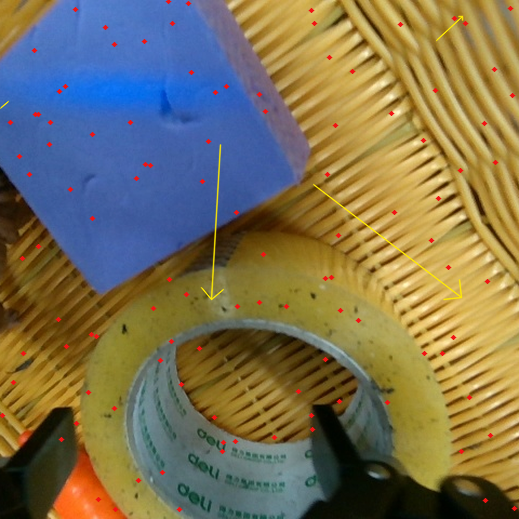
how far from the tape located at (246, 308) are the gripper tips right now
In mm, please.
Measured at the fingertips, my distance to the tape located at (246, 308) is 75 millimeters.
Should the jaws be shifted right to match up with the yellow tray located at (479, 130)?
yes
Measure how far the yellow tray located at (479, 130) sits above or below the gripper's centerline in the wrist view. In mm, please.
The tool-frame vertical offset from the gripper line to the yellow tray located at (479, 130) comes out to 102 millimeters up.
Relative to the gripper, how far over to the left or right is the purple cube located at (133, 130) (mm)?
For the fingers to line up with the purple cube located at (133, 130), the hand should shift 9 millimeters left.
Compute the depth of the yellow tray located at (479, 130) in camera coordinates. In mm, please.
The distance between the camera and the yellow tray located at (479, 130) comes out to 122 millimeters.
